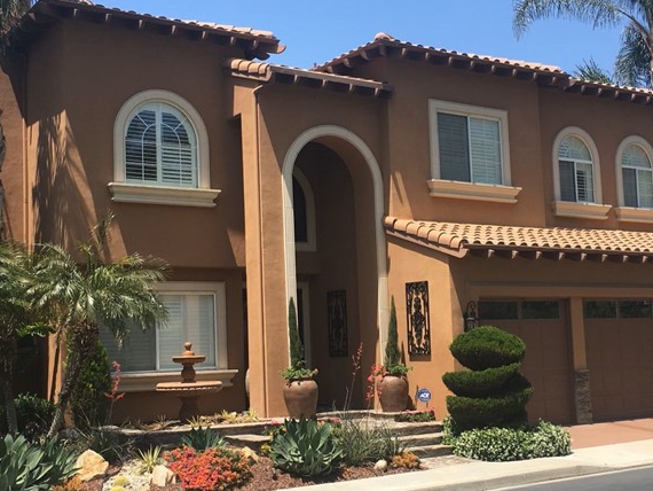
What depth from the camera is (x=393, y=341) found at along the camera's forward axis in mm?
17656

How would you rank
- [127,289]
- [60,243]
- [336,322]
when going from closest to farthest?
[127,289], [60,243], [336,322]

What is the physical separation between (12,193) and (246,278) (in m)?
4.83

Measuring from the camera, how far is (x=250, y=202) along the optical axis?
56.6ft

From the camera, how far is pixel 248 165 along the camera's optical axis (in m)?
17.3

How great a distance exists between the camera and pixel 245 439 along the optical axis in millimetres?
15029

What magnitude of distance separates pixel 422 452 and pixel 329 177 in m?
6.91

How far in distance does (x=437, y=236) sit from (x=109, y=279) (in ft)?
20.6

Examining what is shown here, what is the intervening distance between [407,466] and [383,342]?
411 cm

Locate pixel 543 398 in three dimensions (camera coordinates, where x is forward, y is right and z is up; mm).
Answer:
(18189, 4327, -3047)

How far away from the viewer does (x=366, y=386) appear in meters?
18.4

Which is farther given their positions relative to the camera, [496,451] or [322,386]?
[322,386]

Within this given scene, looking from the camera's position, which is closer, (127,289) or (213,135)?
(127,289)

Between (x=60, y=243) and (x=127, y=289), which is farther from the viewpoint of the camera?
(x=60, y=243)

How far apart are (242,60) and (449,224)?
5.26 m

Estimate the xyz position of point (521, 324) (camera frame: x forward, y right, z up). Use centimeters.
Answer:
(1799, 385, -155)

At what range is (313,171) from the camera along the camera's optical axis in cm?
2027

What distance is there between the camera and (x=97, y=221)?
53.3 ft

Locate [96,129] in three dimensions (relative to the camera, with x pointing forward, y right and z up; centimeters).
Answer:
(1643, -409, 207)

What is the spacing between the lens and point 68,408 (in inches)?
593

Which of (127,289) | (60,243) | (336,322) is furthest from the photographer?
(336,322)

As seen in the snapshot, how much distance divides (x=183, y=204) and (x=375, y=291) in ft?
13.5

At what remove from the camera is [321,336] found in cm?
1970
